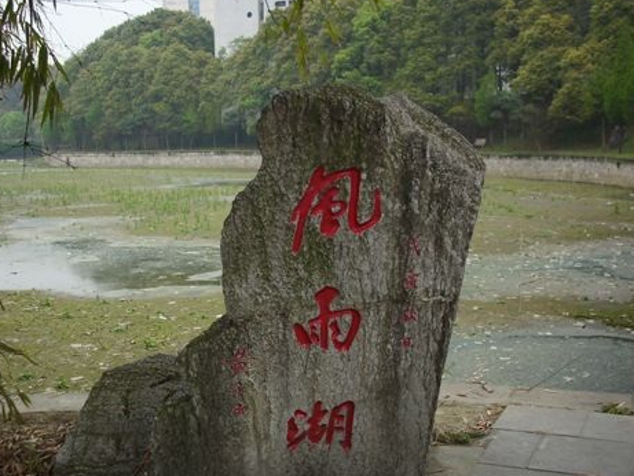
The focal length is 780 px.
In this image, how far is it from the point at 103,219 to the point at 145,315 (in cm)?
982

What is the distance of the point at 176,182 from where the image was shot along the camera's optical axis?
97.8ft

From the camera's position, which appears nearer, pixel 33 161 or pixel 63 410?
pixel 63 410

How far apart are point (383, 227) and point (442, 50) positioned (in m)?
29.3

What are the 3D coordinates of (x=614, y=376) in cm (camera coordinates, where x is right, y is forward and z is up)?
(209, 555, -97)

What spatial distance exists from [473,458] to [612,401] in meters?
1.31

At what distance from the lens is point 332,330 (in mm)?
3058

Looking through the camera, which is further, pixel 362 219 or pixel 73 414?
pixel 73 414

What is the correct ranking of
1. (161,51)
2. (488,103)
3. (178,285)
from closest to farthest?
(178,285)
(488,103)
(161,51)

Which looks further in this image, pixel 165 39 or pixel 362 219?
pixel 165 39

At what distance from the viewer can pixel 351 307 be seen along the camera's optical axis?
3045 millimetres

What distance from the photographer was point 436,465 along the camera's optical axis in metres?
3.51

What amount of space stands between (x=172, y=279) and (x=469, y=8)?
24.1 meters

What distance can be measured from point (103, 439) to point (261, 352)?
0.77m

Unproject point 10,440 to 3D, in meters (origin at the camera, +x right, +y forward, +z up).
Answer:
(-1.36, 3.45, -0.90)

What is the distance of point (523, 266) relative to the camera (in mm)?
10042

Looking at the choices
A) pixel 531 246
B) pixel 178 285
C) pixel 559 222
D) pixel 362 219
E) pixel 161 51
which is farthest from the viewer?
pixel 161 51

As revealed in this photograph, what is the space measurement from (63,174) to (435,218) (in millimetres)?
38548

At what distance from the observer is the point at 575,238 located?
40.7 ft

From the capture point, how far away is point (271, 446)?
3.10 metres

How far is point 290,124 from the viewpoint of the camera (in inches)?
117

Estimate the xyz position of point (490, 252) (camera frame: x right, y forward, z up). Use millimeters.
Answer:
(2455, 11151, -205)

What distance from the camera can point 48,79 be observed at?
11.8 feet
